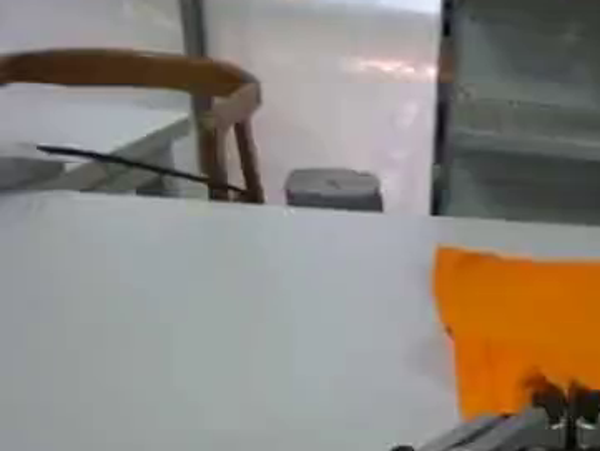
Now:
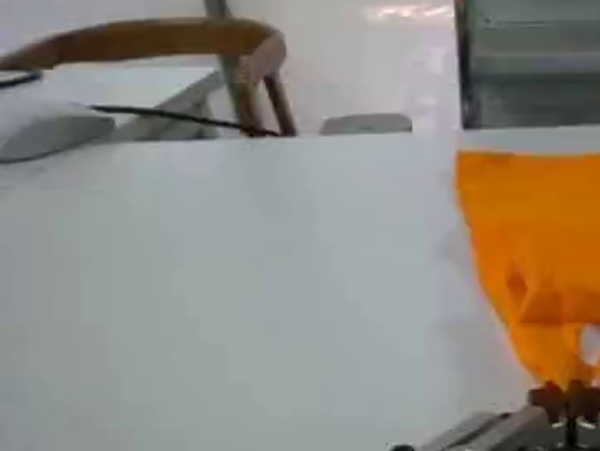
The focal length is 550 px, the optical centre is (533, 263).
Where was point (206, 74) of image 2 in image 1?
[175, 120]
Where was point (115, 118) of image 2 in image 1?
[64, 162]
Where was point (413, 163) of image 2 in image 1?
[386, 250]
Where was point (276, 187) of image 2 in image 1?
[238, 263]
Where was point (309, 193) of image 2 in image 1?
[273, 275]
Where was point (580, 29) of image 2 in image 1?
[556, 113]
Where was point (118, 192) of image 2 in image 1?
[58, 251]
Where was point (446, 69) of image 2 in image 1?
[420, 132]
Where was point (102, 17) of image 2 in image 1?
[69, 39]
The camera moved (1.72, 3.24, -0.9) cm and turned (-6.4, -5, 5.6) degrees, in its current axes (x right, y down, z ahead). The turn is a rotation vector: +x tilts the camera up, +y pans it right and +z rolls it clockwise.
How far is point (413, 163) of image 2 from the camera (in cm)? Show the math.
In image 1: (386, 250)
Lens distortion: small
With the camera's turn undone = (386, 250) rotated by (6.4, 5, -5.6) degrees = (432, 201)
Disparity in y = 201 - 163 = 38 px
Pixels from centre = 201 - 263 = -62 px
Depth = (focal length * move down - pixels from centre * move ahead) / disparity = (550 * 3.24 - (-62) * (-0.9)) / 38 = (1782 - 55.8) / 38 = 1726.2 / 38 = 45.4 cm
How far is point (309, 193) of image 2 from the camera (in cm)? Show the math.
In image 1: (273, 275)
Lens distortion: small
With the camera's turn undone = (273, 275) rotated by (6.4, 5, -5.6) degrees = (329, 236)
Disparity in y = 236 - 193 = 43 px
Pixels from centre = 236 - 263 = -27 px
Depth = (focal length * move down - pixels from centre * move ahead) / disparity = (550 * 3.24 - (-27) * (-0.9)) / 43 = (1782 - 24.3) / 43 = 1757.7 / 43 = 40.9 cm
